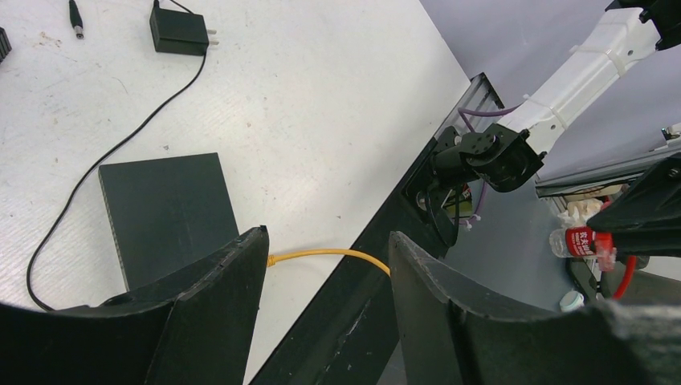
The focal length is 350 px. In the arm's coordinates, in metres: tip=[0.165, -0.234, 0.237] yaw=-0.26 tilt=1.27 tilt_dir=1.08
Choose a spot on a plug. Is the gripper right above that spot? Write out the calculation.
Plug: pixel (181, 32)
Where the gripper would land: (189, 272)
Gap right in the picture ≈ -0.048 m
Gap up in the picture ≈ 0.229 m
Picture right, in the arm's axes = (cos(yaw), sin(yaw)) = (cos(-0.26), sin(-0.26)) = (0.966, -0.257)
Picture up, in the arm's axes = (-sin(yaw), cos(yaw)) = (0.257, 0.966)
Move = gap right × picture right + gap up × picture up = -0.048 × (0.966, -0.257) + 0.229 × (0.257, 0.966) = (0.012, 0.234) m
New position = tip + move = (0.165, -0.234) + (0.012, 0.234) = (0.177, 0.000) m
Distance to move = √(0.012² + 0.234²) = 0.234 m
Lined up (within 0.02 m)? 0.234 ≥ 0.02, so no
